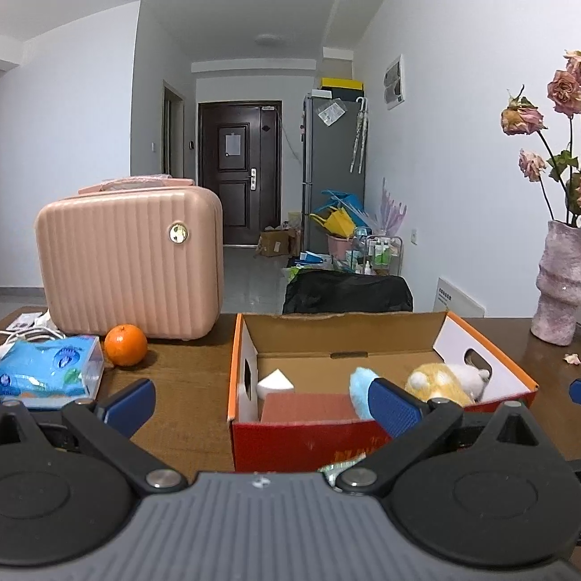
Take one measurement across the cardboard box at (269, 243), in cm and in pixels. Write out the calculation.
Real size ≈ 40.3 cm
Edges: (258, 244), (289, 243)
Size in pixels = √((289 − 258)² + (244 − 243)²) = 31 px
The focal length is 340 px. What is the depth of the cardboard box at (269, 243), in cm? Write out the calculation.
Depth = focal length × real size ÷ size in pixels = 340 × 40.3 ÷ 31 = 442.0 cm
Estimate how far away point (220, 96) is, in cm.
403.7
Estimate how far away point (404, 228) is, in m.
1.931
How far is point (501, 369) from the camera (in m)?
0.327
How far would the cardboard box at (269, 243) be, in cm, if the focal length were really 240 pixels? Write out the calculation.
Depth = focal length × real size ÷ size in pixels = 240 × 40.3 ÷ 31 = 312.0 cm
